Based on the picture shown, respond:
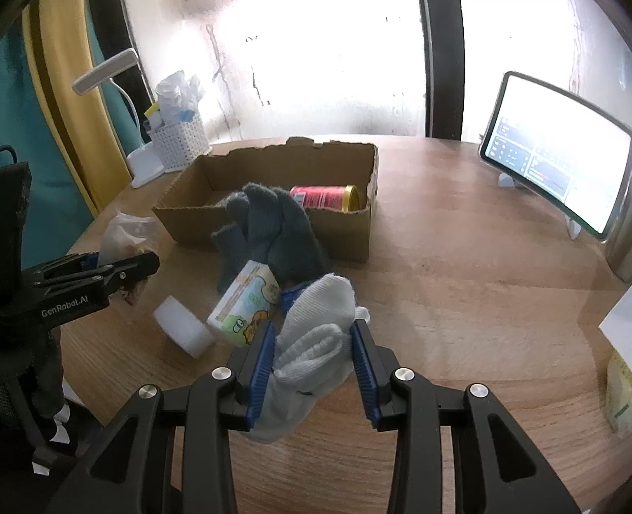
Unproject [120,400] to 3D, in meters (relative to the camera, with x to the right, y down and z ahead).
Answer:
(-0.193, 0.141, 0.165)

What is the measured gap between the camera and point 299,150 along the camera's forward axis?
0.287 metres

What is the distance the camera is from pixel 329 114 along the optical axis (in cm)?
50.3

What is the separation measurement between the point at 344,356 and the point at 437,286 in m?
0.147

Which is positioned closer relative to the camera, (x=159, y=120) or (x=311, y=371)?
(x=311, y=371)

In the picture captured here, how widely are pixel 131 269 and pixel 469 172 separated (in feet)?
1.404

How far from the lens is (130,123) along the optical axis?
0.480 m

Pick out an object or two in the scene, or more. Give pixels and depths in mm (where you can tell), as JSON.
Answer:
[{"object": "white sock", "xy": [316, 340], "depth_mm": 99}, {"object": "lit tablet", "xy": [563, 154]}, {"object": "white cylinder", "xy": [183, 325], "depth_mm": 186}, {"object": "cartoon-printed carton", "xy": [245, 306], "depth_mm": 178}]

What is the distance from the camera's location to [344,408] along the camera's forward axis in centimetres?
15.5

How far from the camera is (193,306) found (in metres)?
0.234

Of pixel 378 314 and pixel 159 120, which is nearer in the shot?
pixel 378 314

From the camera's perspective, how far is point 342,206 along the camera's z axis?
8.42 inches

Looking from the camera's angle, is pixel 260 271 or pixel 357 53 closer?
pixel 260 271

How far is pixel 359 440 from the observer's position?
0.137 meters

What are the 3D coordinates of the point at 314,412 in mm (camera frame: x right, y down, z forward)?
(0, 109, 155)

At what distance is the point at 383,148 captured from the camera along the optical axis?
0.401m

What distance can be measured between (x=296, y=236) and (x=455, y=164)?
0.303 meters

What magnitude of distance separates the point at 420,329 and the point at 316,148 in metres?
0.223
